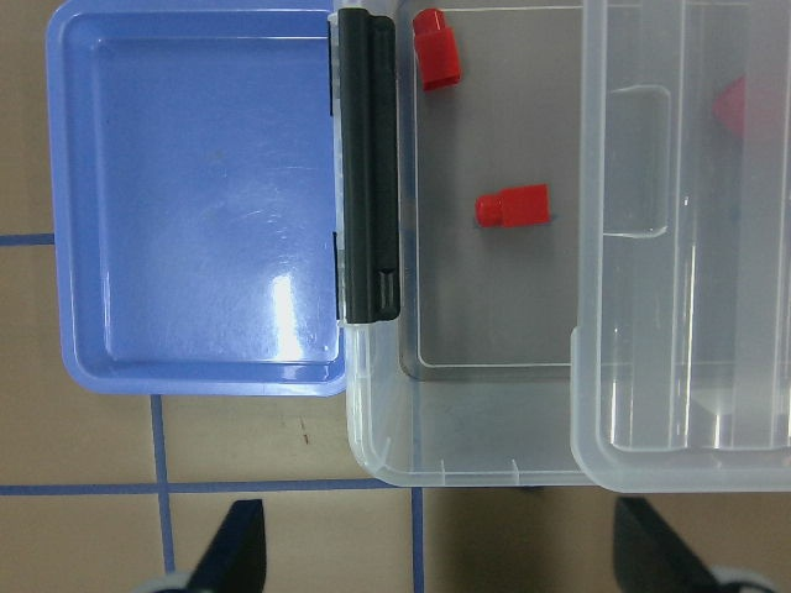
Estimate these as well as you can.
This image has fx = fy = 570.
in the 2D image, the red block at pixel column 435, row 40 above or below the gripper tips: above
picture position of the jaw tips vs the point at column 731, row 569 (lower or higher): higher
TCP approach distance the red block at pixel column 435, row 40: 316 mm
